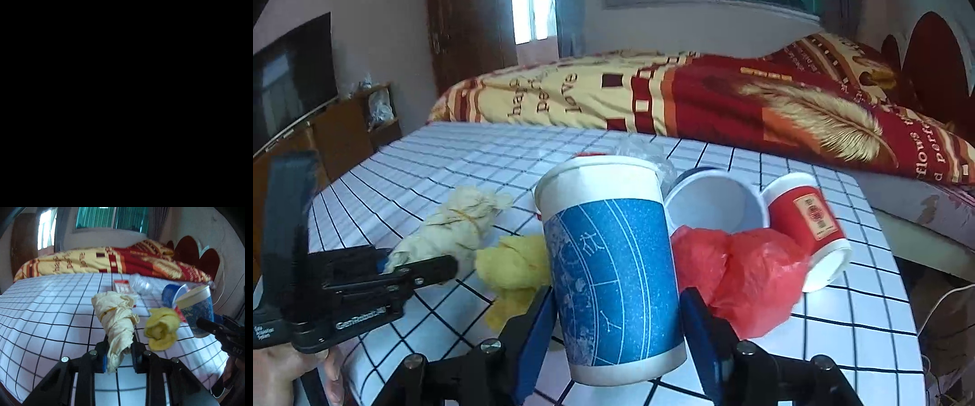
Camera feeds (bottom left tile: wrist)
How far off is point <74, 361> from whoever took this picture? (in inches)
about 2.7 in
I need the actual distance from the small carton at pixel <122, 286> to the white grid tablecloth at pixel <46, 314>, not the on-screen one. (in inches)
about 9.0 in
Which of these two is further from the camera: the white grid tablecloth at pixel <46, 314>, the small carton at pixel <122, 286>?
the small carton
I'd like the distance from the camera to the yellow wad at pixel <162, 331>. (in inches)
about 5.6 in
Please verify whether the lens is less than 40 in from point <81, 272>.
yes
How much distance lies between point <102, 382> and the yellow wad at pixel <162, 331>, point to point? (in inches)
about 4.8 in
